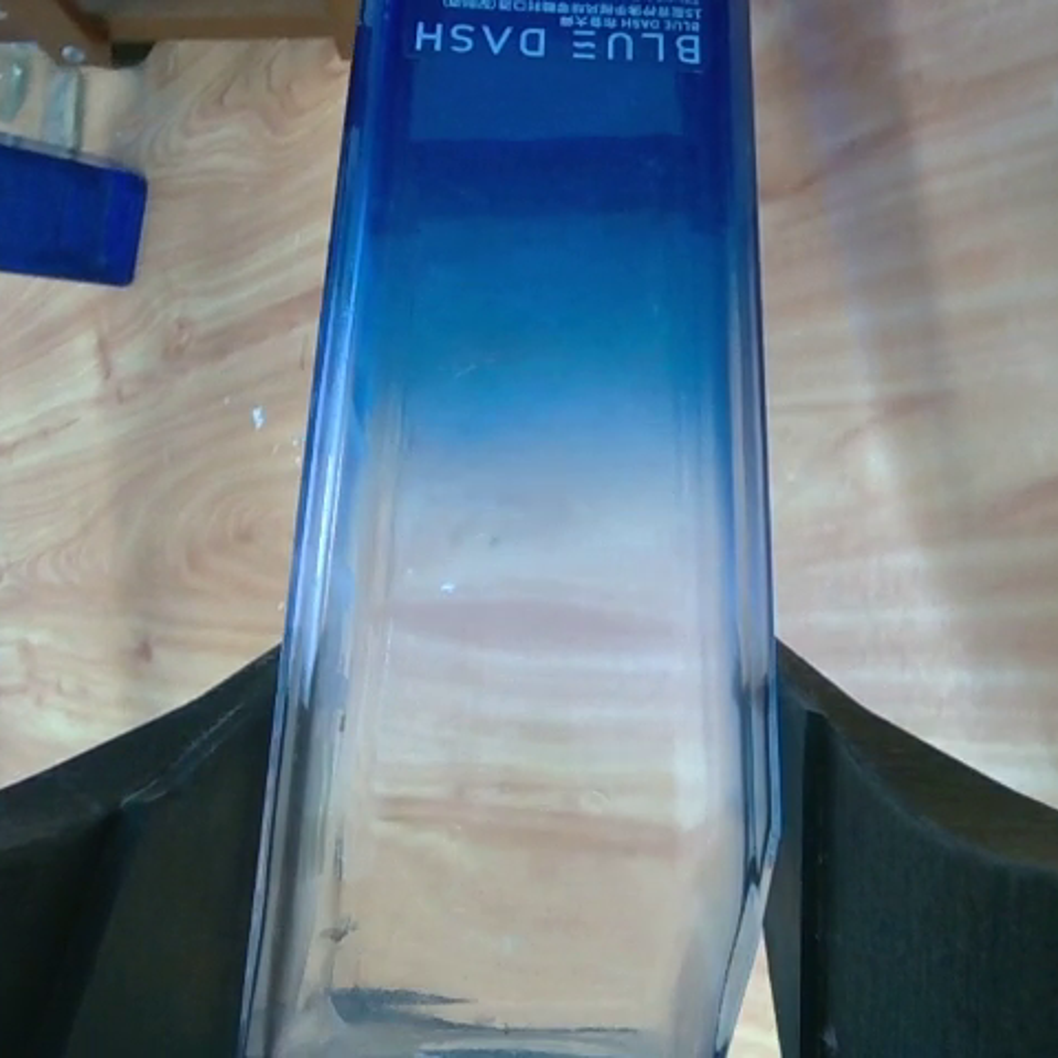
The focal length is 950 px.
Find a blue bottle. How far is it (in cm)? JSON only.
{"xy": [523, 792], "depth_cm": 10.7}
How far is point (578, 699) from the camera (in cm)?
11.0
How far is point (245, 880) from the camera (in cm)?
10.2
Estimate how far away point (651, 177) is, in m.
0.129
